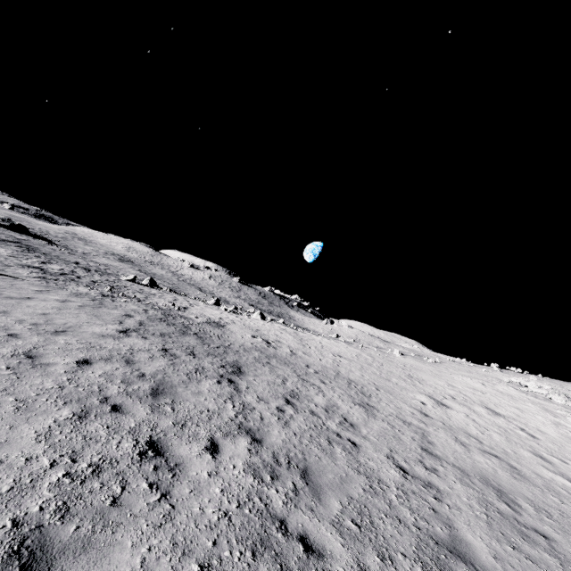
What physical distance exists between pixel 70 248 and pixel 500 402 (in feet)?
239

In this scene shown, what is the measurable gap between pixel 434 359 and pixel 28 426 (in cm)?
3043

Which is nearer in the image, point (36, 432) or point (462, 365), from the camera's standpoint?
point (36, 432)

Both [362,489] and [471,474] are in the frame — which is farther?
[471,474]

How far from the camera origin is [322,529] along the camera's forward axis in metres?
4.28

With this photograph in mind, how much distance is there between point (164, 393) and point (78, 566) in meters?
4.21

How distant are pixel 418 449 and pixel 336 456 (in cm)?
350

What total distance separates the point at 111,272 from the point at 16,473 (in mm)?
44656

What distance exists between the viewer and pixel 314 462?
19.9ft

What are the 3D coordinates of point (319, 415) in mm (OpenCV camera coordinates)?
(1074, 4060, 8930)

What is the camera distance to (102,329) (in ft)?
33.5

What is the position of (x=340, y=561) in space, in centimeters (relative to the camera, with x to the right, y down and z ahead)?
(74, 370, 383)

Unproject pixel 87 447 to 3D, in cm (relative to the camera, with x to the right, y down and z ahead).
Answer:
(-297, 243, 429)

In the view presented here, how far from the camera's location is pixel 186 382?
802 cm

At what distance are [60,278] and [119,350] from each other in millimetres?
14959

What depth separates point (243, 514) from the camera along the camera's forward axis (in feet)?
13.4

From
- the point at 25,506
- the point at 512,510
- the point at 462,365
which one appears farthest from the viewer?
the point at 462,365

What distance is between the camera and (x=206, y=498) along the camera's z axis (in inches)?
163

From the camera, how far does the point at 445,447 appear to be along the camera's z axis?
30.7 feet

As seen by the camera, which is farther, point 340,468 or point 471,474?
point 471,474

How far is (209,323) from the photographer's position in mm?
19578

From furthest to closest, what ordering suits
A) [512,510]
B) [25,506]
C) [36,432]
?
[512,510] > [36,432] > [25,506]

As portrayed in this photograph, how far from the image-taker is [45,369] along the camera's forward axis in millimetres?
6070
